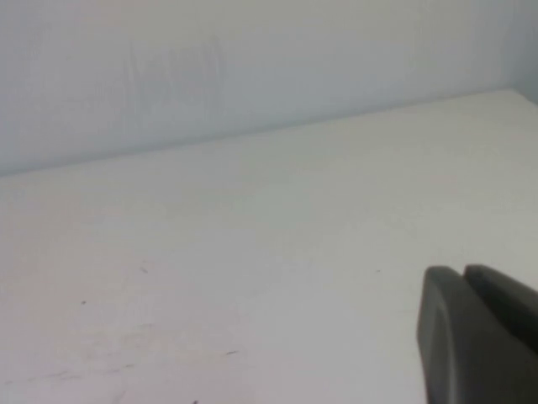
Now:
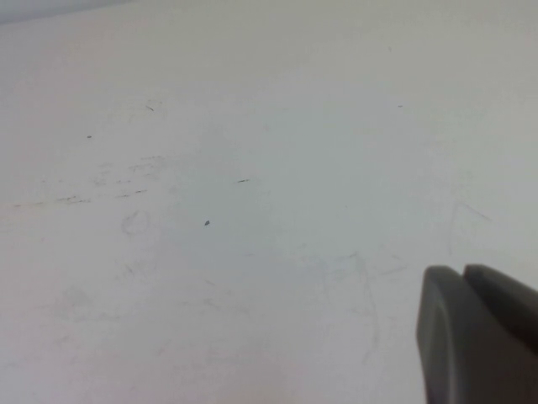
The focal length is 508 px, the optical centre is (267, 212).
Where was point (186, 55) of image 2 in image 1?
[177, 215]
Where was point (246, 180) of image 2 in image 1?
[233, 353]
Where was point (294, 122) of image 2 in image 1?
[279, 288]
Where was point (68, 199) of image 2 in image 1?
[59, 375]
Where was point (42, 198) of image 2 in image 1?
[34, 372]
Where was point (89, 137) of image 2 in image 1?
[82, 303]
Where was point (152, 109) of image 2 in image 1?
[144, 273]
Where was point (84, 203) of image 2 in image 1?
[74, 378]
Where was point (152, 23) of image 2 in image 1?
[146, 181]
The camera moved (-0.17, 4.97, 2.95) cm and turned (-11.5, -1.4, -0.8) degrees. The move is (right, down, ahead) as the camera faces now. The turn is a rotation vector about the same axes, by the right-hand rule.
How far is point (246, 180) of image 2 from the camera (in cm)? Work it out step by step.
Same point in image 1: (233, 353)
Lens distortion: small
With the camera's turn undone = (233, 353) rotated by (11.5, 1.4, 0.8) degrees = (245, 247)
Shift in y = 247 - 180 = 67 px
Pixels from centre = 247 - 212 = 35 px
Depth = (focal length * move down - pixels from centre * move ahead) / shift = (508 * 4.97 - 35 * 2.95) / 67 = (2524.76 - 103.25) / 67 = 2421.51 / 67 = 36.1 cm
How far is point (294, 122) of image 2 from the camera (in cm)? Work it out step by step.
Same point in image 1: (279, 288)
Lens distortion: small
With the camera's turn undone = (279, 288) rotated by (11.5, 1.4, 0.8) degrees = (291, 186)
Shift in y = 186 - 122 = 64 px
Pixels from centre = 186 - 212 = -26 px
Depth = (focal length * move down - pixels from centre * move ahead) / shift = (508 * 4.97 - (-26) * 2.95) / 64 = (2524.76 - (-76.7)) / 64 = 2601.46 / 64 = 40.6 cm
